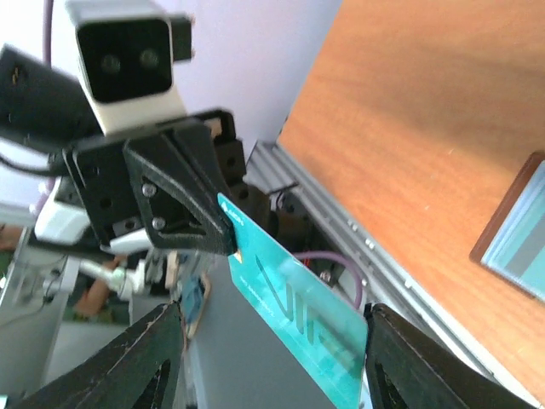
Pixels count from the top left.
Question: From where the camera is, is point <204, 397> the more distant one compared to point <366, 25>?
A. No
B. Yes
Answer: B

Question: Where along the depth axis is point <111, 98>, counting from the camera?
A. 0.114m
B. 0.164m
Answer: B

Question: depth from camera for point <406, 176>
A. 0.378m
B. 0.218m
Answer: A

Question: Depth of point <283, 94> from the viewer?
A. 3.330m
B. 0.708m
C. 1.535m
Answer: B

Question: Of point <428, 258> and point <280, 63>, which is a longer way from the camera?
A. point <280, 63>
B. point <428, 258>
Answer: A

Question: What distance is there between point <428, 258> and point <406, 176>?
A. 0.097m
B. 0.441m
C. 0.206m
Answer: A

